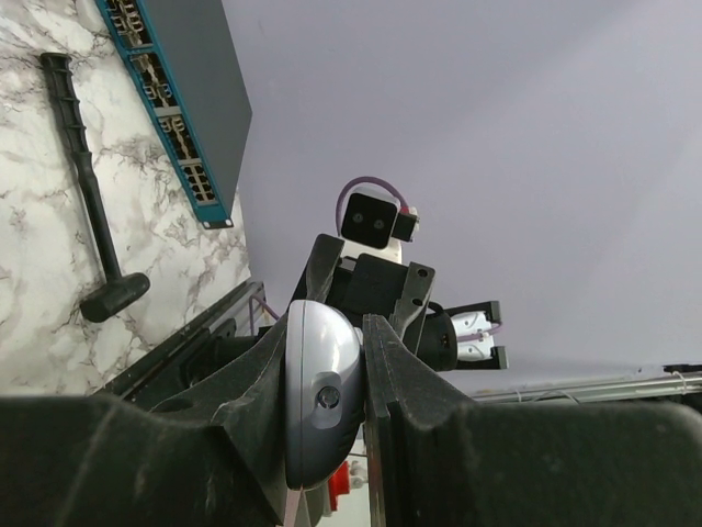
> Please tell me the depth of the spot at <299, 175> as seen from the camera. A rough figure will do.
33 inches
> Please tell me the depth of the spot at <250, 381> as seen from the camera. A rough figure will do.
3 inches
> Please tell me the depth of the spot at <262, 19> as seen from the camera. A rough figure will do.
31 inches
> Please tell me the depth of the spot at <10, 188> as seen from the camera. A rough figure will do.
11 inches
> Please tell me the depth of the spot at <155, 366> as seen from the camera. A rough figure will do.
18 inches
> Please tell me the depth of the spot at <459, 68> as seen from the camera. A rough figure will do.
31 inches
